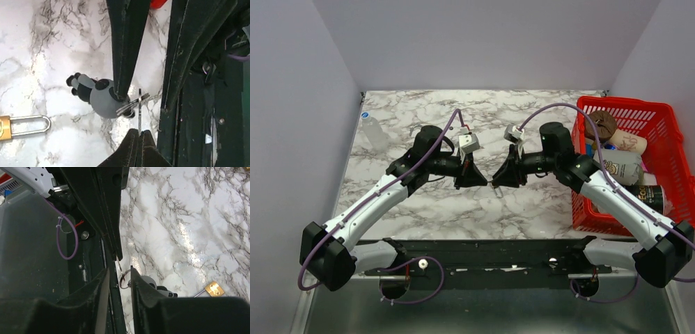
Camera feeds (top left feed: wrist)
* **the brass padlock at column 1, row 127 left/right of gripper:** left
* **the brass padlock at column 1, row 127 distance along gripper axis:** 104 mm
